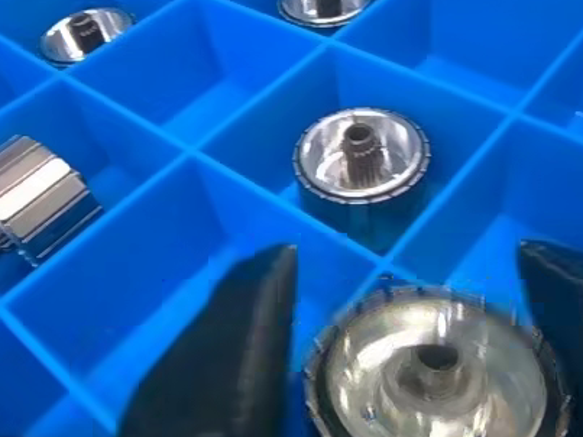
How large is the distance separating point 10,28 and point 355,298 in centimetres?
16.8

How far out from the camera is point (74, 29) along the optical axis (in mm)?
207

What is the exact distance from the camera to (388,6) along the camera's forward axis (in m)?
0.172

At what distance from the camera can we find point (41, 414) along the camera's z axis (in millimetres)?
136

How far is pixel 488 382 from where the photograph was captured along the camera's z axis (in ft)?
0.265

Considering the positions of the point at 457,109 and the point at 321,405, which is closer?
the point at 321,405

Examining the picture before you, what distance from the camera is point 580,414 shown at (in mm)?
79

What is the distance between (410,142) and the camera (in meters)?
0.148

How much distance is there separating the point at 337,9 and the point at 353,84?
0.051m

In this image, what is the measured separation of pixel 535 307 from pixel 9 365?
0.108 meters

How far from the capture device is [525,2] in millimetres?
163

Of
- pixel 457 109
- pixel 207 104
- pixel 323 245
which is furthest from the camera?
pixel 207 104

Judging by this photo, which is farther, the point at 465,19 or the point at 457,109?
the point at 465,19

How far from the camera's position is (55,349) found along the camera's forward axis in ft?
0.436

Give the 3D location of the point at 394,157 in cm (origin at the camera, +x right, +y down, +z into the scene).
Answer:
(2.7, -1.6, 14.7)

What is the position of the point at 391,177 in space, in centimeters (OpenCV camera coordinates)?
(2.6, -1.0, 14.4)

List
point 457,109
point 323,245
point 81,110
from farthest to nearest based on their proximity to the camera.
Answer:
point 81,110 → point 457,109 → point 323,245

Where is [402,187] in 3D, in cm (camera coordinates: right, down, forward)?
(2.8, -0.8, 14.0)

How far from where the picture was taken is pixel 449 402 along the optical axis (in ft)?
0.260

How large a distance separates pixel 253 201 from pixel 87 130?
0.075 metres

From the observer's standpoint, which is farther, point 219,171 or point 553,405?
point 219,171

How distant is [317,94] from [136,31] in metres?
0.062
